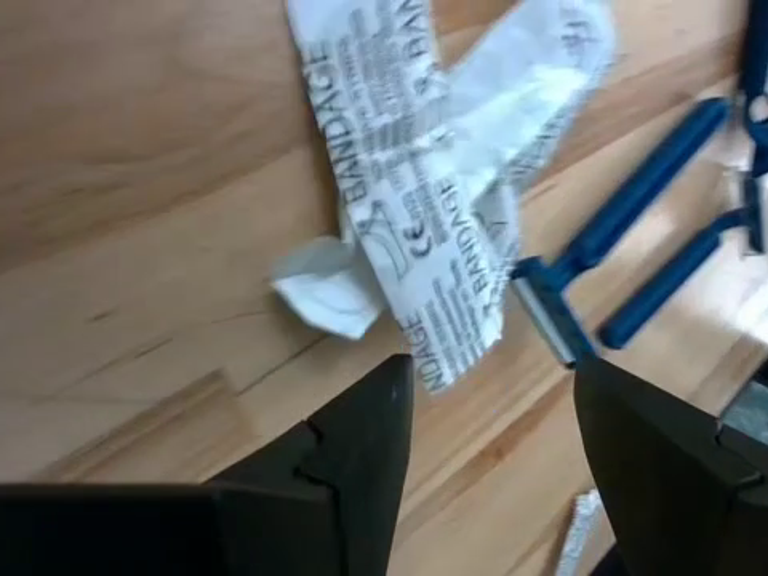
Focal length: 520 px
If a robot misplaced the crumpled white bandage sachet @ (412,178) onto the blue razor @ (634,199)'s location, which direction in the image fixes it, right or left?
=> left
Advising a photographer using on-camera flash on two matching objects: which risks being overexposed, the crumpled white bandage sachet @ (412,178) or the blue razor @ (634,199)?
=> the crumpled white bandage sachet
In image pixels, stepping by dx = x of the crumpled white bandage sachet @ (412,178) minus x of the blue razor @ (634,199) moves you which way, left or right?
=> left
